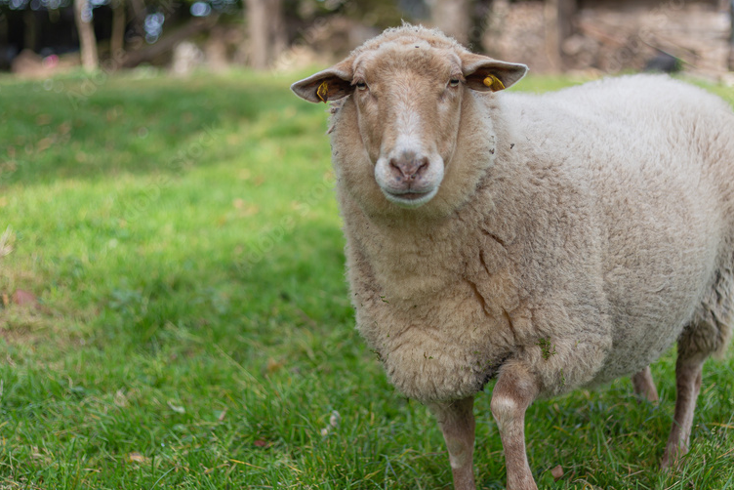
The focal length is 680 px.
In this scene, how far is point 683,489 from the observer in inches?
95.3

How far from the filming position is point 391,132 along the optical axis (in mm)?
2109

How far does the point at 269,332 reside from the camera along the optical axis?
4.31 metres

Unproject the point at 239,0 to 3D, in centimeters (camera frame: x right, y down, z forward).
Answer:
(-472, -907, 2501)

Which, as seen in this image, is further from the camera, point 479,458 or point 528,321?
point 479,458

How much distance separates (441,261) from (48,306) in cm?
294

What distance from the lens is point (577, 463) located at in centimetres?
279

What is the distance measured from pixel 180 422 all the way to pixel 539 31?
54.4ft

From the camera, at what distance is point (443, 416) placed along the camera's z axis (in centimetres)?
259

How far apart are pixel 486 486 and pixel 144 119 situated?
777cm

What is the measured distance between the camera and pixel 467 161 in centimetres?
228

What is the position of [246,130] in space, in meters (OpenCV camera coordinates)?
(-1.64, -1.57, 9.28)

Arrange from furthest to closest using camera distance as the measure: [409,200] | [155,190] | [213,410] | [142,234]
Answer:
1. [155,190]
2. [142,234]
3. [213,410]
4. [409,200]

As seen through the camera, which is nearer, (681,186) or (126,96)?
(681,186)

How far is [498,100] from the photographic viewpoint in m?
2.46

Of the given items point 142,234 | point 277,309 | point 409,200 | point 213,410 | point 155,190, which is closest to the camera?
point 409,200

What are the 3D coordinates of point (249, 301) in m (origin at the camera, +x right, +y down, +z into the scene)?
(-0.79, 0.38, 4.62)

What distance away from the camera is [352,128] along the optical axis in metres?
2.37

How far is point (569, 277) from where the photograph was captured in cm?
237

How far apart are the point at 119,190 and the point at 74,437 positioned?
394 cm

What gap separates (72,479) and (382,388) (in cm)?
150

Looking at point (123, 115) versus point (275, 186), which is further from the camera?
point (123, 115)

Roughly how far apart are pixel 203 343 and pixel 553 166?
96.3 inches
